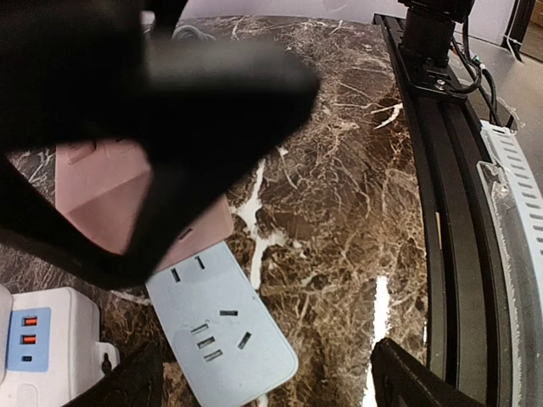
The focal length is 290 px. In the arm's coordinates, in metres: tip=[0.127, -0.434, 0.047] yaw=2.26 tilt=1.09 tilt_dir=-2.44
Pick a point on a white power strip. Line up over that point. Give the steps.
White power strip: pixel (234, 355)
Where the gripper would land: (272, 363)
Error right in the image: about -0.015 m
Error up in the image: about 0.004 m
Image right, in the arm's axes = (cos(yaw), sin(yaw)) = (cos(2.26), sin(2.26)) = (-0.636, 0.772)
Image up, in the arm's axes = (-sin(yaw), cos(yaw)) = (-0.772, -0.636)
Move = error right * image right + error up * image up = -0.015 * (-0.636, 0.772) + 0.004 * (-0.772, -0.636) = (0.006, -0.014) m
Goal = tip + move = (0.127, -0.434) + (0.006, -0.014) = (0.133, -0.448) m
Distance to move = sqrt(0.006^2 + (-0.014)^2) = 0.015 m
Lined up to begin with (within 0.02 m)? 0.015 < 0.02, so yes
